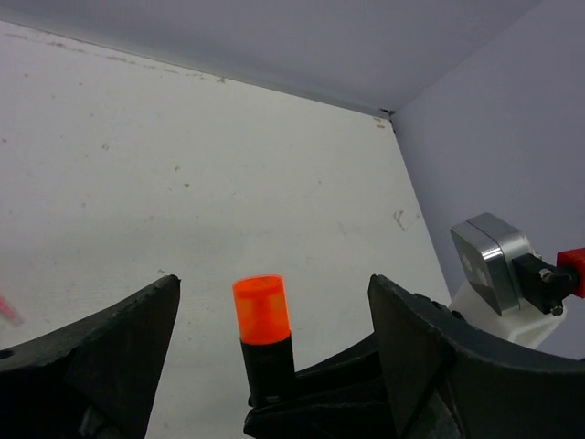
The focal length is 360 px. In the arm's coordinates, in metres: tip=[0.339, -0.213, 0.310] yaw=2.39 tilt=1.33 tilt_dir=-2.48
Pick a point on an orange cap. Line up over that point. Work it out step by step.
Orange cap: at (260, 304)
Spot straight below the gripper: (242, 298)
Offset right in the image ≈ 0.009 m
Offset up in the image ≈ -0.002 m
Image right, in the arm's axes = (cos(yaw), sin(yaw)) = (cos(2.39), sin(2.39)) = (-0.731, 0.683)
Image up, in the arm's axes = (-sin(yaw), cos(yaw)) = (-0.683, -0.731)
Move = offset right × image right + offset up × image up = 0.009 × (-0.731, 0.683) + (-0.002) × (-0.683, -0.731) = (-0.005, 0.008) m
Goal = tip + move = (0.339, -0.213) + (-0.005, 0.008) = (0.334, -0.205) m
Distance to move = √((-0.005)² + 0.008²) = 0.009 m
Lined up before moving (within 0.02 m)? 0.009 < 0.02, so yes
